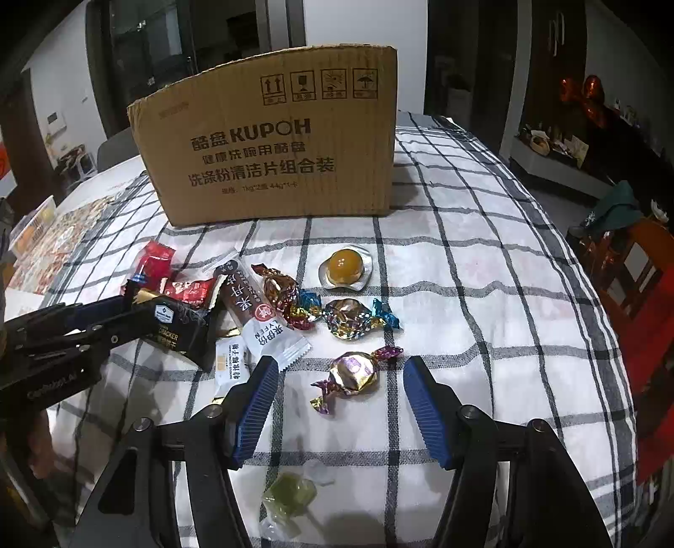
I need to know which is nearer the camera, the orange jelly cup near <346, 268> or the green candy near <289, 500>. Answer: green candy
I'd like the distance from the camera to point <226, 144>. Give it in metres. Answer: 0.17
Quick one: depth of the gold foil candy near <354, 373> (metres)? Answer: 0.13
From the camera, how far is point <170, 109> (metres)? Answer: 0.14
Could you estimate how far point <204, 329> is from the camera (metres)? Answer: 0.15
How far away from the viewer does point <359, 409> sit (metres)? Answer: 0.13
From the camera's viewpoint, is point <158, 345> closer in than point <423, 221>? Answer: yes
Find the real distance, not the image one, between the orange jelly cup near <346, 268> and the gold foil candy near <354, 373>. Give it in metres. Answer: 0.08
